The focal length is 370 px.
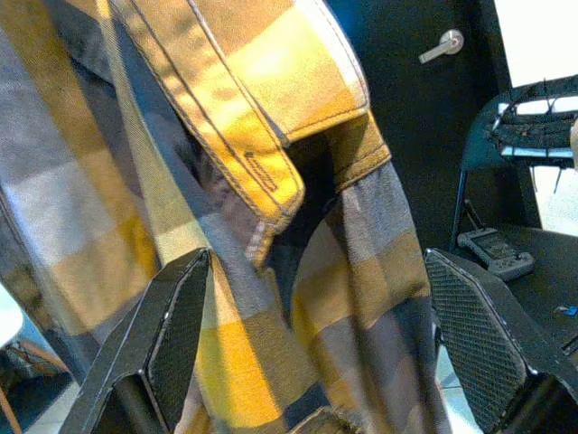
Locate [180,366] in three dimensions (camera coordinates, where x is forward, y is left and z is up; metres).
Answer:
(0.082, 0.025, -0.035)

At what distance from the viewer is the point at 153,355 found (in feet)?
0.232

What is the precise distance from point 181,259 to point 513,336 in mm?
83

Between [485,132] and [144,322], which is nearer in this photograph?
[144,322]

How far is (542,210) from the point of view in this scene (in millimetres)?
966

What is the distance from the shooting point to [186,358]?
86mm

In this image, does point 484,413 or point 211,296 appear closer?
point 484,413

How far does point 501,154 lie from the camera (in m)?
0.816

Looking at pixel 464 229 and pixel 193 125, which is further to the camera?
pixel 464 229

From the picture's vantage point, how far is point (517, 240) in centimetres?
88.3

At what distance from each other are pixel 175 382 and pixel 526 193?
3.593 ft

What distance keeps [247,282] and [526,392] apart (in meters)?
0.074

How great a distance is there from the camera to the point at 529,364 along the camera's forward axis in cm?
6.7

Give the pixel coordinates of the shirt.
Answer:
(227, 181)

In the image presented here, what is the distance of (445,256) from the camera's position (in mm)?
106

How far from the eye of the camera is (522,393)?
2.70 inches

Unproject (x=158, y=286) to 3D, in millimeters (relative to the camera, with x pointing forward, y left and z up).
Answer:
(89, 32, -18)
